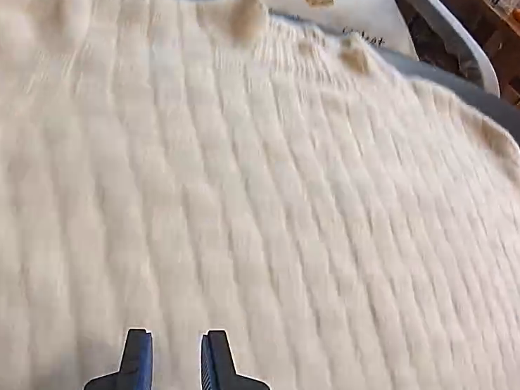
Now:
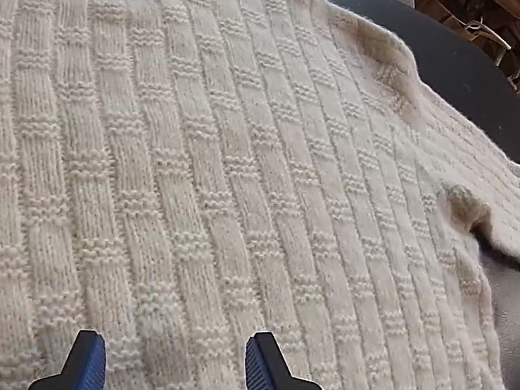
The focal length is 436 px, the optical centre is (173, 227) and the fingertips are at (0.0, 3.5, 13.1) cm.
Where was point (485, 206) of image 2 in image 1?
out of view
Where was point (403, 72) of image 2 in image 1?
[514, 163]
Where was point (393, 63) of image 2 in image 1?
[507, 155]
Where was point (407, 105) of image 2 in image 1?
[517, 188]
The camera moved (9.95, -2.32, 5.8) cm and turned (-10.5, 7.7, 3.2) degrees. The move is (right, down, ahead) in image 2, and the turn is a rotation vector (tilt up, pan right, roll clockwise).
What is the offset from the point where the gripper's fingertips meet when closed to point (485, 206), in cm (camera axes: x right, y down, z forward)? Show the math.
Same point in image 1: out of view, so can't triangulate
Depth by eye: about 24.0 cm
Right of the camera: about 21.2 cm
Down from the camera: about -1.4 cm
From the fingertips = (right, down, depth) - fingertips = (21.2, -1.4, 24.0) - (0.0, 3.5, 13.1) = (21.2, -4.9, 10.9) cm
Is that point where the fingertips would close? no
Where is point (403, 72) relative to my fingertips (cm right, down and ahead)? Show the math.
Same point in image 1: (514, 163)
Lens distortion: too large to triangulate
Depth by eye: about 27.5 cm
Right of the camera: about 17.0 cm
Down from the camera: about -11.4 cm
From the fingertips = (right, down, depth) - fingertips = (17.0, -11.4, 27.5) - (0.0, 3.5, 13.1) = (17.0, -14.9, 14.4) cm
Is that point where the fingertips would close? no
